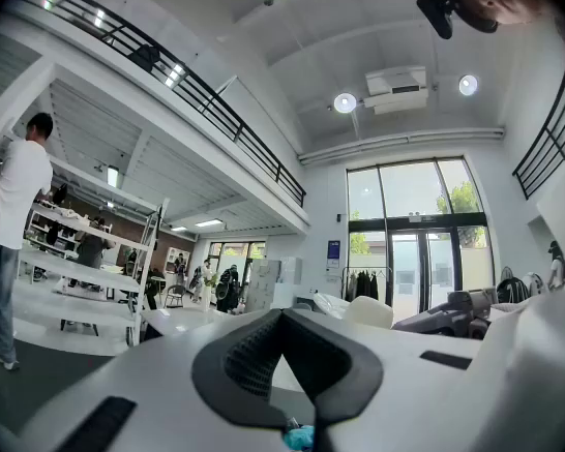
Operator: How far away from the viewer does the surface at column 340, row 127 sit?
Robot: 4.34 m
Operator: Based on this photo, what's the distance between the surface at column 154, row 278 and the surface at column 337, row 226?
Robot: 5.20 m
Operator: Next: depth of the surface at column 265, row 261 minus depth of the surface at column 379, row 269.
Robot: 0.89 m
